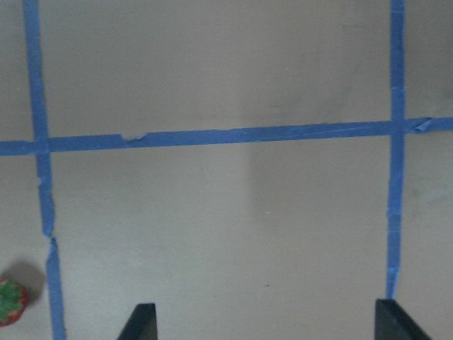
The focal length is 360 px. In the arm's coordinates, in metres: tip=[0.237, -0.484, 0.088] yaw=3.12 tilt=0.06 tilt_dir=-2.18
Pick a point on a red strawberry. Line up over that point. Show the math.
Red strawberry: at (7, 297)
Spot straight below the gripper: (250, 254)
Gap right in the picture: about -0.159 m
Gap up in the picture: about -0.017 m
Picture right, in the arm's axes = (cos(yaw), sin(yaw)) = (cos(3.12), sin(3.12)) = (-1.000, 0.022)
Picture up, in the arm's axes = (-sin(yaw), cos(yaw)) = (-0.022, -1.000)
Move = gap right * picture right + gap up * picture up = -0.159 * (-1.000, 0.022) + (-0.017) * (-0.022, -1.000) = (0.159, 0.014) m
New position = tip + move = (0.237, -0.484) + (0.159, 0.014) = (0.396, -0.470) m
Distance to move = sqrt(0.159^2 + 0.014^2) = 0.160 m
Already lined up (within 0.02 m)? 0.160 >= 0.02, so no
